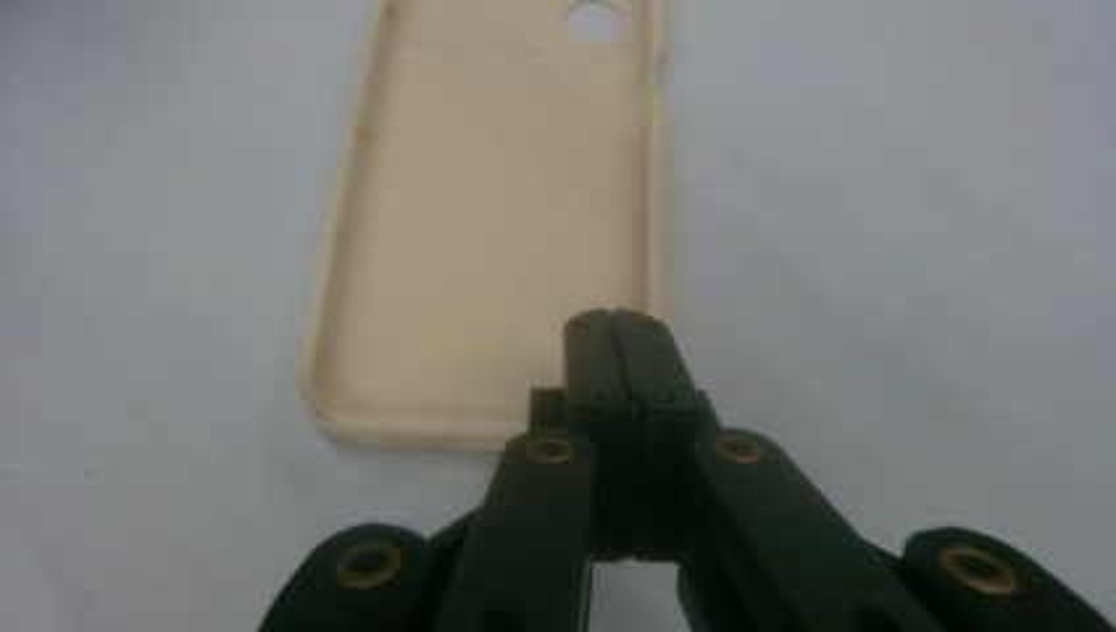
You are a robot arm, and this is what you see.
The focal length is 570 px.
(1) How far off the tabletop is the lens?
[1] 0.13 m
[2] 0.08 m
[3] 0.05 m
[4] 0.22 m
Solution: 1
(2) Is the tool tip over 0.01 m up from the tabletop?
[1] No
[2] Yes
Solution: 2
